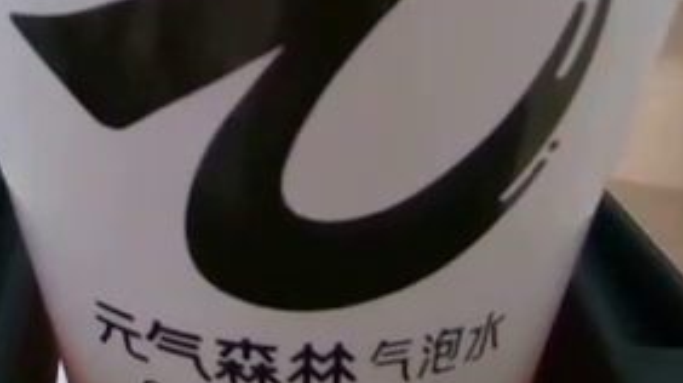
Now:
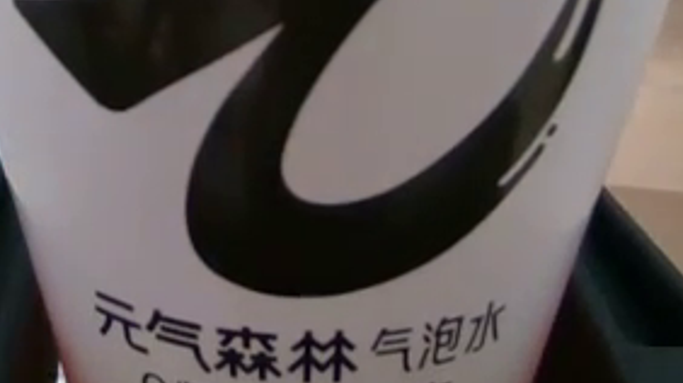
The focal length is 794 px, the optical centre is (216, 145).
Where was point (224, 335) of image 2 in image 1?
moved
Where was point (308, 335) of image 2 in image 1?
moved
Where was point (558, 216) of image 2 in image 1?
on the gripper
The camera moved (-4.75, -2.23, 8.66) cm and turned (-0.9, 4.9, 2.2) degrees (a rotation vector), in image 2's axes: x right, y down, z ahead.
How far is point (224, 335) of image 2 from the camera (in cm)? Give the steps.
Same point in image 1: it moved, so can't triangulate
Estimated depth ~ 7.1 cm
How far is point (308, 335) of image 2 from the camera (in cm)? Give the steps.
Same point in image 1: it moved, so can't triangulate
Estimated depth ~ 7.0 cm
